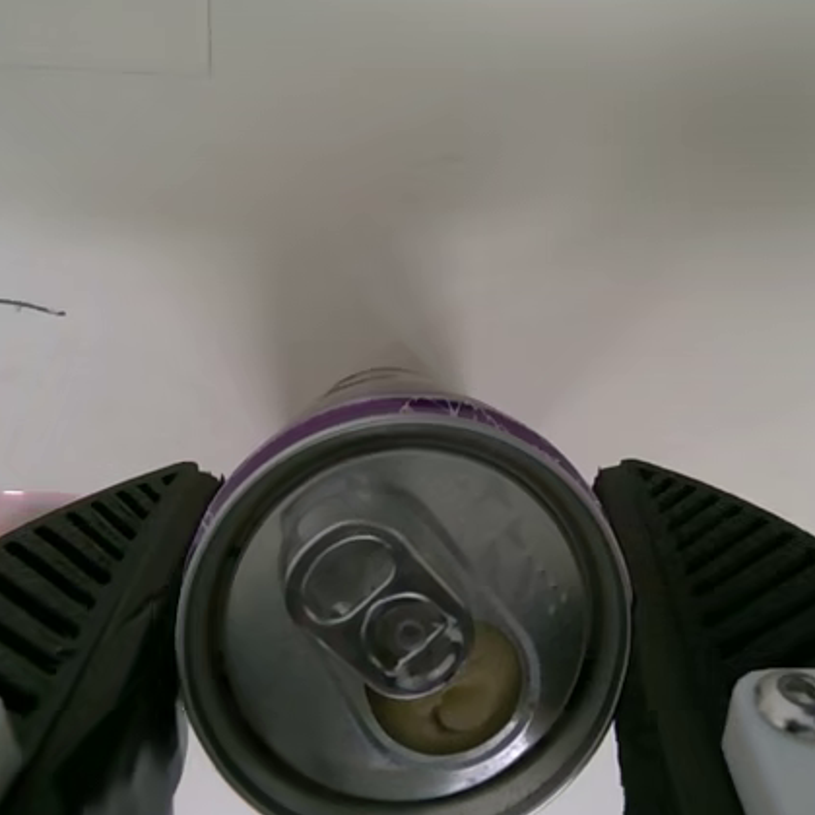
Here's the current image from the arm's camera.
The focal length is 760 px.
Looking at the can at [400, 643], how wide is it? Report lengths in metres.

0.058

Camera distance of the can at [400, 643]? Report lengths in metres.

0.093

